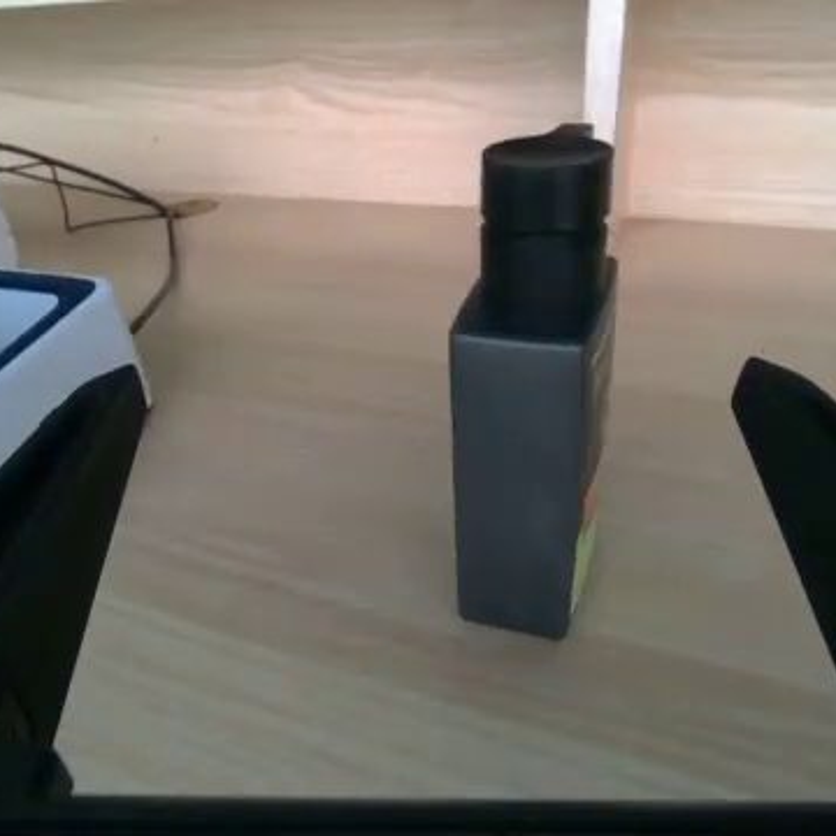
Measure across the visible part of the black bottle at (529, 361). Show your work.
Physical size ≈ 14.2 cm
Endpoints: (512, 628), (545, 136)
Size in pixels = √((545 − 512)² + (628 − 136)²) = 493 px
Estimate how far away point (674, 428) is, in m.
0.325
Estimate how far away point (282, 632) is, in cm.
25.1
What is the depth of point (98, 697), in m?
0.238
